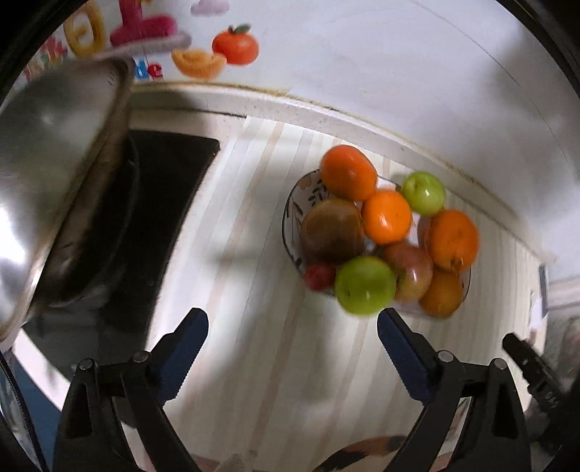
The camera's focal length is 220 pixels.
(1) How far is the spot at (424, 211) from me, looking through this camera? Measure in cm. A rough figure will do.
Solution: 23 centimetres
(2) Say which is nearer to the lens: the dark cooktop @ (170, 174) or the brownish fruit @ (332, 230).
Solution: the brownish fruit
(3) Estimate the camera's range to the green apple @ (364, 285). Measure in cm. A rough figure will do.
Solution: 17 centimetres
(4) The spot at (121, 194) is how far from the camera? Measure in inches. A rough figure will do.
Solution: 6 inches
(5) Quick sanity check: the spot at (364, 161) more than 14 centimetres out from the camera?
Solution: yes
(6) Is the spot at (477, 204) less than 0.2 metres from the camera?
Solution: no
